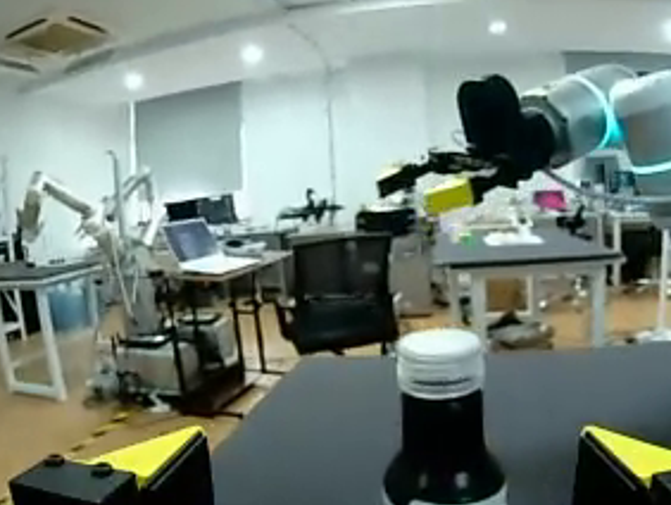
distance the bottle at (443, 482) to the cap at (439, 363) - 2.2 inches.
the cap at (439, 363) grasp width - 1.5 inches.
